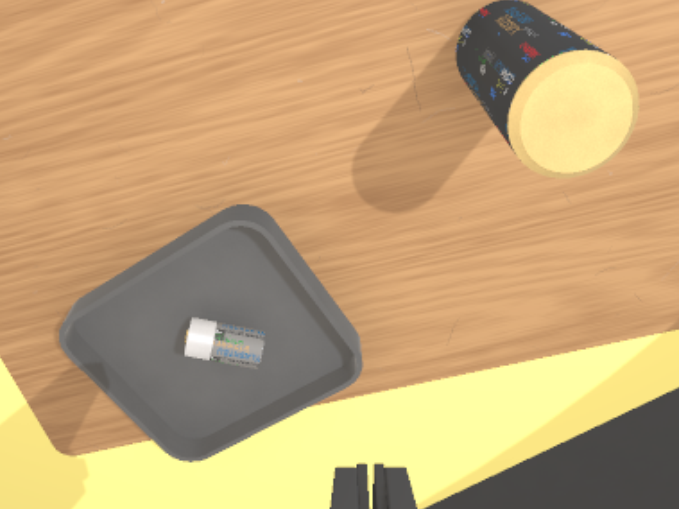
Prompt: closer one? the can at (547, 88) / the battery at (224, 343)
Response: The can.

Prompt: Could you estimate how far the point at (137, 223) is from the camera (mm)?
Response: Around 456 millimeters.

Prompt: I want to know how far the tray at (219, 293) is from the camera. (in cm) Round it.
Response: Around 48 centimeters.

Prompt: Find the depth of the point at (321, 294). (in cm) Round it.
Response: Around 47 centimeters.

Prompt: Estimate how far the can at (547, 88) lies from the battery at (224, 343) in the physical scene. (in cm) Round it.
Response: Around 27 centimeters.

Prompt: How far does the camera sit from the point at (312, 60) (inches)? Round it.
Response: Around 16 inches.

